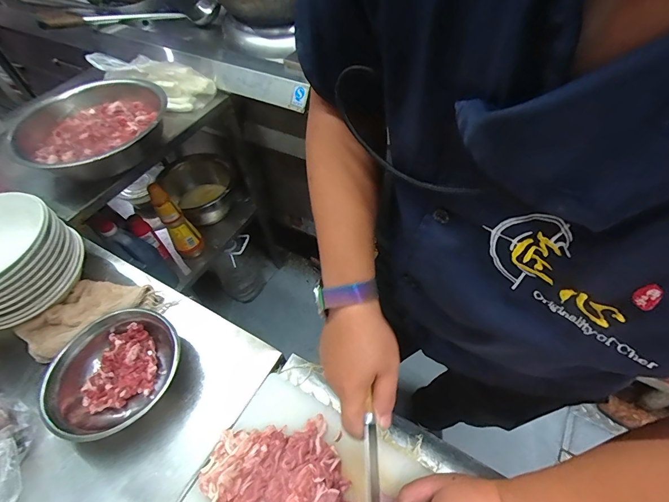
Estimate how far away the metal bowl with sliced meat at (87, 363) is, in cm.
51.6
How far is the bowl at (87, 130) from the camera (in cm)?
78.3
